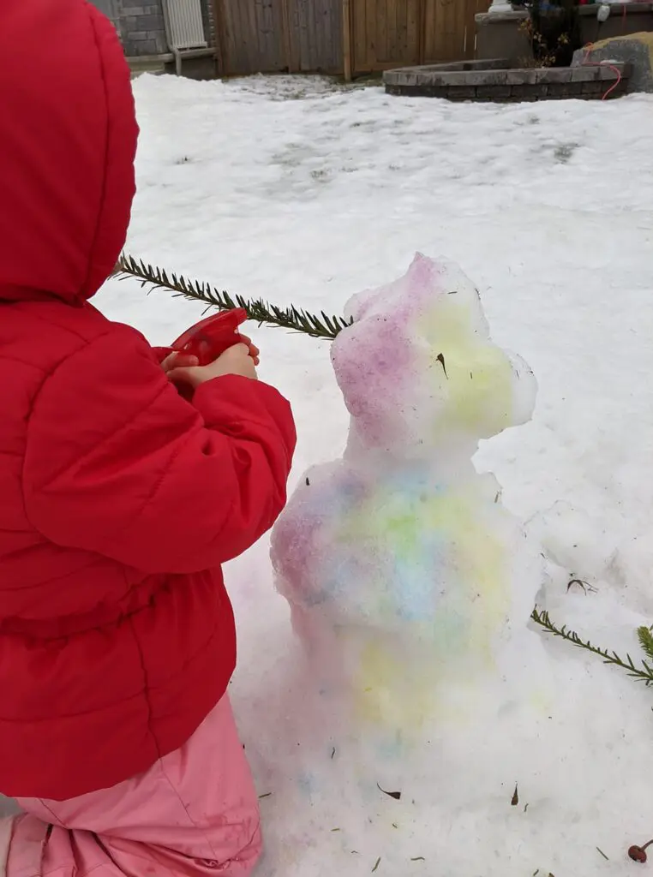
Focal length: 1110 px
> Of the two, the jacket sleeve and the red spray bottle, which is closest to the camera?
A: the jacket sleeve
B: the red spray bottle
A
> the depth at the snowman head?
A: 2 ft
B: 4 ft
B
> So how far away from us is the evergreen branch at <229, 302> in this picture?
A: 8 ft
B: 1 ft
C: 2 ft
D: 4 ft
D
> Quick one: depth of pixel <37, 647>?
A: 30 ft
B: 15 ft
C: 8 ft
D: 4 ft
D
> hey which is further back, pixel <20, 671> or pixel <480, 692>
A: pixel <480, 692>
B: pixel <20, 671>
A
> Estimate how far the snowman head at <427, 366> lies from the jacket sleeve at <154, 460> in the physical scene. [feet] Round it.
1 ft
